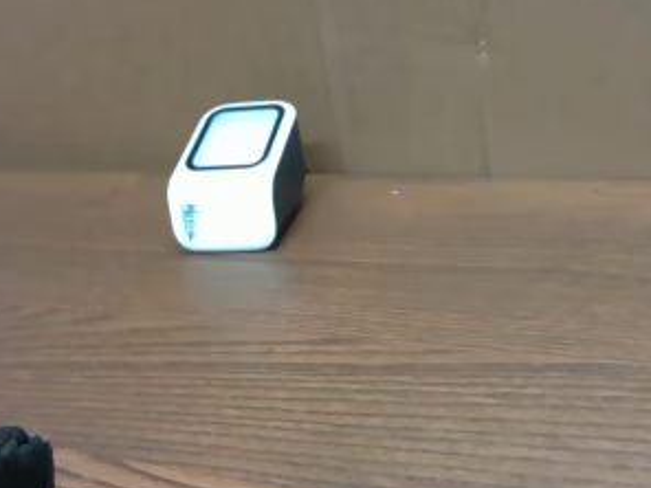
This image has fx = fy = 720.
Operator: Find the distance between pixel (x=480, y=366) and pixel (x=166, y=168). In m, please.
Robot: The distance is about 0.512m.
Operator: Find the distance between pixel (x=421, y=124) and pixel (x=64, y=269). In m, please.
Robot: The distance is about 0.330m.
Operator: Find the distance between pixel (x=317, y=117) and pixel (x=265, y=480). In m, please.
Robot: The distance is about 0.412m.
